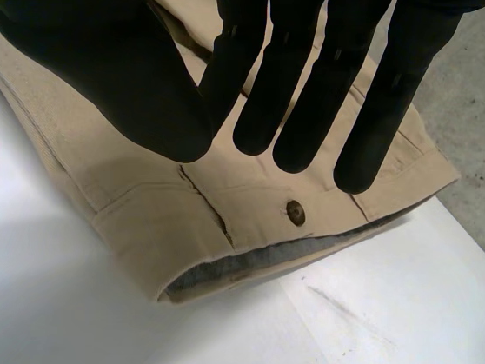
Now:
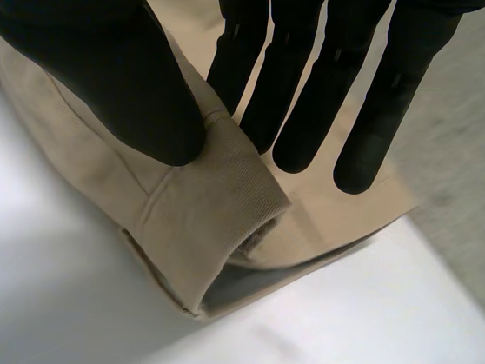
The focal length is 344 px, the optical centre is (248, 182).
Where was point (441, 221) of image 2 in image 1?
[474, 203]
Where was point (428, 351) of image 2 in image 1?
[468, 324]
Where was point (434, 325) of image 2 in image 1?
[472, 301]
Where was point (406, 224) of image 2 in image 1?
[438, 206]
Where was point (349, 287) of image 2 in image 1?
[391, 259]
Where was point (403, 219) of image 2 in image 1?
[437, 200]
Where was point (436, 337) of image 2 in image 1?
[476, 312]
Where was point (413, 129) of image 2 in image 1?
[445, 111]
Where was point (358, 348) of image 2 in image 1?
[404, 315]
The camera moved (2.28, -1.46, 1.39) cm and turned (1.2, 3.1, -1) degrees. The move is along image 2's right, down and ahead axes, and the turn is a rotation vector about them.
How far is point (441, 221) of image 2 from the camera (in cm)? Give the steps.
Same point in image 1: (474, 203)
Lens distortion: small
Without the rotation = (474, 203) rotated by (-1.2, -3.1, 1) degrees = (448, 213)
Shift in y = 213 − 221 = -8 px, too small to triangulate
Depth ≈ 61.0 cm
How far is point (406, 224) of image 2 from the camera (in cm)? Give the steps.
Same point in image 1: (438, 206)
Lens distortion: small
Without the rotation = (438, 206) rotated by (-1.2, -3.1, 1) degrees = (414, 216)
Shift in x = 414 − 406 = 8 px, too small to triangulate
Depth ≈ 61.1 cm
